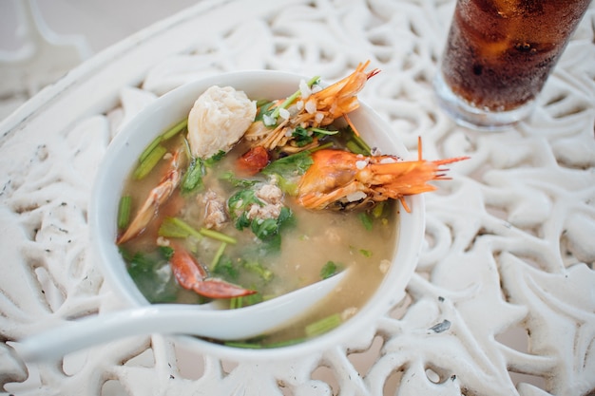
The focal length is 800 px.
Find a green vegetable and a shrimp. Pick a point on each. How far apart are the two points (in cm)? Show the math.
Green vegetable: at (190, 231), depth: about 40.2 cm
Shrimp: at (365, 179), depth: about 40.0 cm
Gap across the image: about 9.2 cm
Depth gap = 40.2 - 40.0 = 0.2 cm
Straight-line distance = sqrt(gap across the image^2 + depth gap^2) = sqrt(9.2^2 + 0.2^2) = 9.2 cm
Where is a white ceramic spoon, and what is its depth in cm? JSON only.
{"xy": [178, 322], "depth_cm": 34.2}
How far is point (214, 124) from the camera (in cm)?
40.7
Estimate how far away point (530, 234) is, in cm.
46.9
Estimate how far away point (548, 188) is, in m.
0.47
